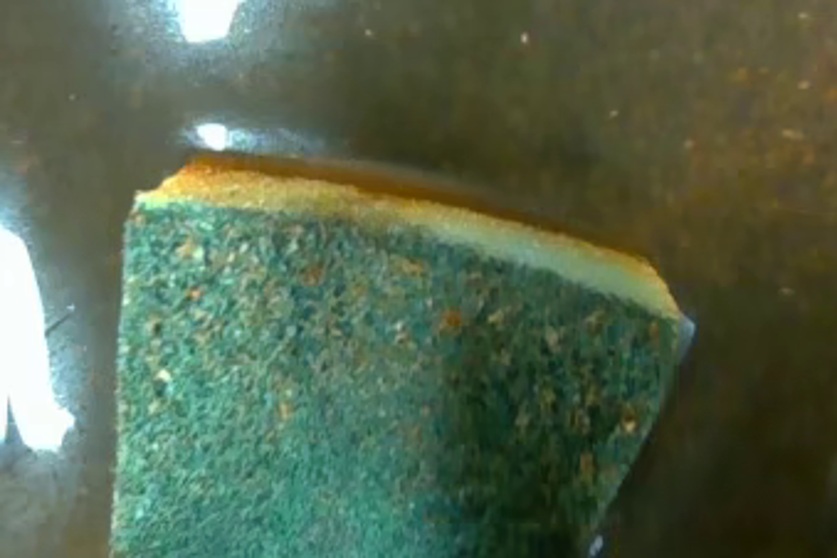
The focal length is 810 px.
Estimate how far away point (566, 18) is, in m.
0.093
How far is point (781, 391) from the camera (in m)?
0.105
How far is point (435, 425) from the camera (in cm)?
8.9
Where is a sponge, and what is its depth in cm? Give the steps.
Pixel: (401, 356)
Edge pixels: (120, 466), (619, 483)
Size in the image = √((619 − 120)² + (483 − 466)²) = 499 px
True size ≈ 5.7 cm
Depth = focal length × true size / size in the image = 810 × 5.7 / 499 = 9.3 cm
